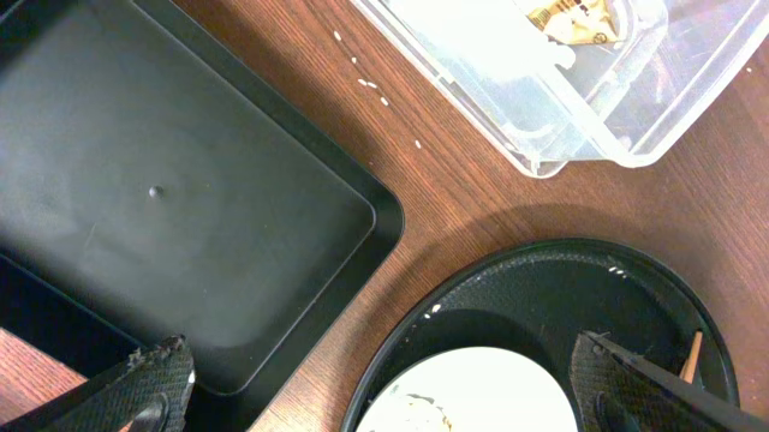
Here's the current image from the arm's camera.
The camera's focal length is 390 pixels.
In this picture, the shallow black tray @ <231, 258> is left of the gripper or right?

left

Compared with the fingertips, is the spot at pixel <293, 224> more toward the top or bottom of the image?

top

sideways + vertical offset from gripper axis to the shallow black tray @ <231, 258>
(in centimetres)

left: 10.2 cm; down: 6.6 cm

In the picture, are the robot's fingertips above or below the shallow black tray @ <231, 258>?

below

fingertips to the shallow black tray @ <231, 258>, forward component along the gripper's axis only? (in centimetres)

around 14.9 cm

